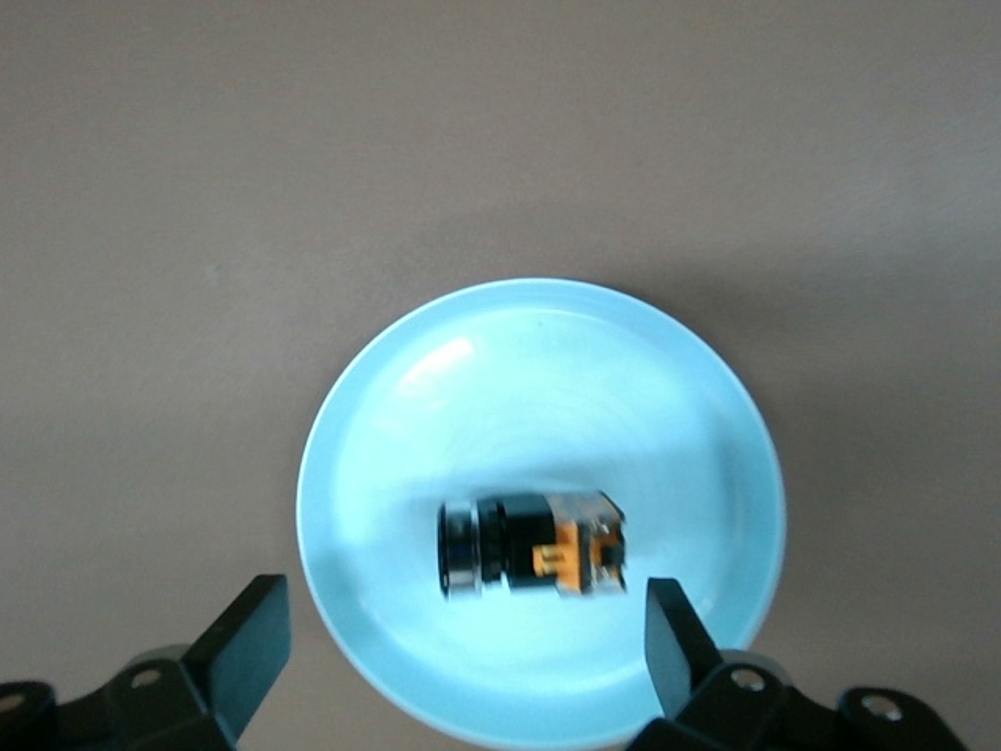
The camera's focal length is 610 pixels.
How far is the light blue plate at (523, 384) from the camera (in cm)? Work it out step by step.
Physical span: about 18.3 cm
Opposite edges: (350, 657), (723, 363)
Apparent span = sqrt((723 - 350)^2 + (657 - 363)^2) = 475 px
Distance = focal length * physical span / apparent span = 610 * 18.3 / 475 = 23.5 cm
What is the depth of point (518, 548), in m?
0.21
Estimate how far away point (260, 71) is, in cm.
23.8
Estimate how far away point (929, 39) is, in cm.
22.4
